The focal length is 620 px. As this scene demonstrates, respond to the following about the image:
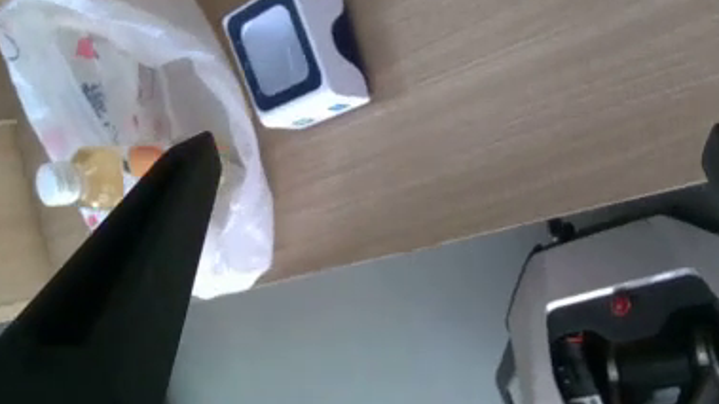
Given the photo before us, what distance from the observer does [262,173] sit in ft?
2.028

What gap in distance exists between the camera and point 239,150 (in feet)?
2.032

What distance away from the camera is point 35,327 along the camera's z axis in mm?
83

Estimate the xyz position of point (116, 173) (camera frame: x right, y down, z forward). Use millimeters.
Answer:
(-229, -27, 607)

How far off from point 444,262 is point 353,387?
0.442 meters

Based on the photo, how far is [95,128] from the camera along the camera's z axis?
0.672 metres

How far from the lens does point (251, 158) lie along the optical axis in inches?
24.12

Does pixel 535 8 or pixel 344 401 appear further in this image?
pixel 344 401

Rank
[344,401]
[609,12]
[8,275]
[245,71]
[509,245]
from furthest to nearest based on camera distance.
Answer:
[344,401] → [509,245] → [8,275] → [245,71] → [609,12]

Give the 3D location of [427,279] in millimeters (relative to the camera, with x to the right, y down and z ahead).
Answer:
(155, 172, 1371)

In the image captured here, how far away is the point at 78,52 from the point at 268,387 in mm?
1276

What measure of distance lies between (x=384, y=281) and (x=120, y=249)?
4.494 feet

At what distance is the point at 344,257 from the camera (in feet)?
1.883

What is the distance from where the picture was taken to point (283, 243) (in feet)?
2.050

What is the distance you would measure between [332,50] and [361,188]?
0.123 m

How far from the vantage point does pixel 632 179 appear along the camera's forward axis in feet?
1.319

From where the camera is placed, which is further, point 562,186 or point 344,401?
point 344,401

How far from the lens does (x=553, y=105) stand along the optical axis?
0.430m

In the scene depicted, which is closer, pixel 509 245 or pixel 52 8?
pixel 52 8

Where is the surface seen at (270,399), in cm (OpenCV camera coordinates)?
(-24.1, 54.7, 175.6)

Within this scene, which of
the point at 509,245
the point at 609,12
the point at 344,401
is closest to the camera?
the point at 609,12

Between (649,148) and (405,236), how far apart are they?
0.212 m

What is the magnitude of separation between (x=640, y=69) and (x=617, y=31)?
0.030 meters
